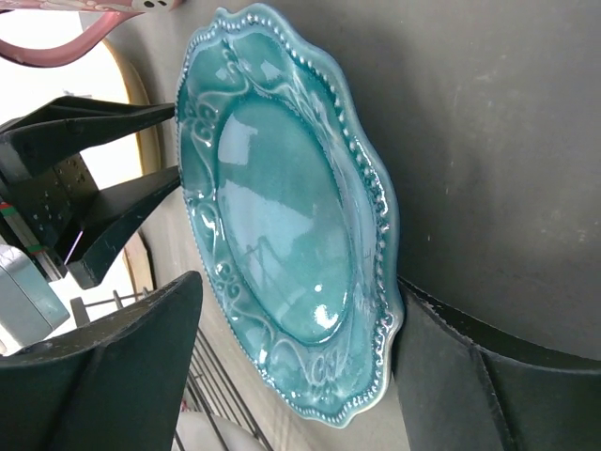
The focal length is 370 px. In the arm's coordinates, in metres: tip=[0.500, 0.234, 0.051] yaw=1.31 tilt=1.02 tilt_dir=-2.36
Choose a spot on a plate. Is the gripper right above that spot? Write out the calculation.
Plate: at (291, 202)
Where the gripper would land: (337, 261)
Gap right in the image ≈ -0.035 m
Gap up in the image ≈ 0.016 m
Image right, in the arm's axes = (cos(yaw), sin(yaw)) = (cos(1.31), sin(1.31)) = (0.258, 0.966)
Image up, in the arm's axes = (-sin(yaw), cos(yaw)) = (-0.966, 0.258)
Move = gap right · image right + gap up · image up = -0.035 · (0.258, 0.966) + 0.016 · (-0.966, 0.258) = (-0.024, -0.030) m
Target = tip + move = (0.500, 0.234) + (-0.024, -0.030) = (0.476, 0.204) m
Length of the move = √((-0.024)² + (-0.030)²) = 0.038 m
Lined up (within 0.02 m)? 0.038 ≥ 0.02, so no
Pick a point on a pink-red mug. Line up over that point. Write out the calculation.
Pink-red mug: at (28, 58)
Where the gripper would land: (337, 261)
Gap right in the image ≈ -0.196 m
Gap up in the image ≈ 0.079 m
Image right, in the arm's axes = (cos(yaw), sin(yaw)) = (cos(1.31), sin(1.31)) = (0.258, 0.966)
Image up, in the arm's axes = (-sin(yaw), cos(yaw)) = (-0.966, 0.258)
Move = gap right · image right + gap up · image up = -0.196 · (0.258, 0.966) + 0.079 · (-0.966, 0.258) = (-0.127, -0.169) m
Target = tip + move = (0.500, 0.234) + (-0.127, -0.169) = (0.373, 0.065) m
Length of the move = √((-0.127)² + (-0.169)²) = 0.211 m
Lined up before moving (within 0.02 m)? 0.211 ≥ 0.02, so no
